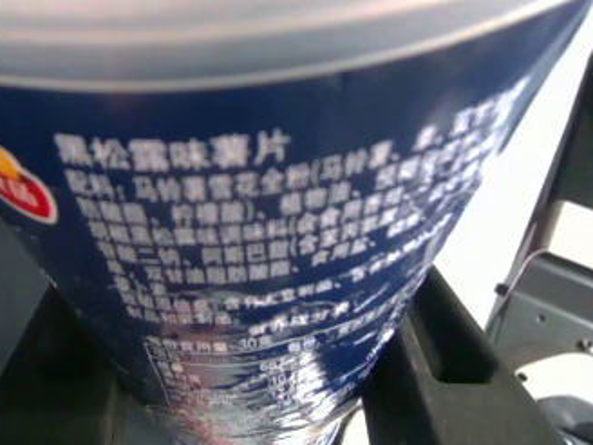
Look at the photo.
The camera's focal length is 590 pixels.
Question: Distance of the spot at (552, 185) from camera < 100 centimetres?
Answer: yep

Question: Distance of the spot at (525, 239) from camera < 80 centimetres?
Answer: yep

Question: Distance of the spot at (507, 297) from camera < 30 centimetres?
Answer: nope

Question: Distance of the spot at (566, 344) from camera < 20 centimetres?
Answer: nope

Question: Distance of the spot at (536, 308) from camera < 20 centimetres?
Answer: nope

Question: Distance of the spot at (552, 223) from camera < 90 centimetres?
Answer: yep

